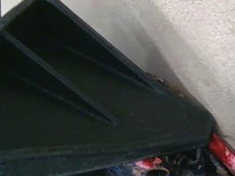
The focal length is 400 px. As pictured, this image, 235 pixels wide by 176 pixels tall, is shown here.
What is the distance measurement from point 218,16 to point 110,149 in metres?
0.056

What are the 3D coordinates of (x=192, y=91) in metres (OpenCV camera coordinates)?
(0.030, 0.001, 0.152)

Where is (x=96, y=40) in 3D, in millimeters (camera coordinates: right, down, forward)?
(-7, -17, 141)

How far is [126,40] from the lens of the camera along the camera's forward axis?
0.179 meters

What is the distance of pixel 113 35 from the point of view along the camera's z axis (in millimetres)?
187

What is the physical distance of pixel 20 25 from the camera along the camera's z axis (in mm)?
136

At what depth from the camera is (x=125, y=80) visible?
0.146 m

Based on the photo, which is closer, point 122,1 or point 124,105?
point 124,105

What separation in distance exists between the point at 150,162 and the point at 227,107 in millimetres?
34

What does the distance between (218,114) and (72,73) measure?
0.055m

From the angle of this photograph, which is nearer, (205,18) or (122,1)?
(205,18)

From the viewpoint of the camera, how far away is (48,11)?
0.139 metres

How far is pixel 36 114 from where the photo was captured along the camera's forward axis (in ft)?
0.424

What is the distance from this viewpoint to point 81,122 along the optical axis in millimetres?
132

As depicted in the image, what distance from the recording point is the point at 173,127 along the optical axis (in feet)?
0.461

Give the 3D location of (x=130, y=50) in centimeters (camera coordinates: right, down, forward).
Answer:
(0.6, -1.7, 17.9)

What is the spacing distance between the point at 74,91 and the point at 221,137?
0.058 metres

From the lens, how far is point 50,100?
0.133 meters

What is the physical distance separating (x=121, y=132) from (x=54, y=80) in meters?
0.028
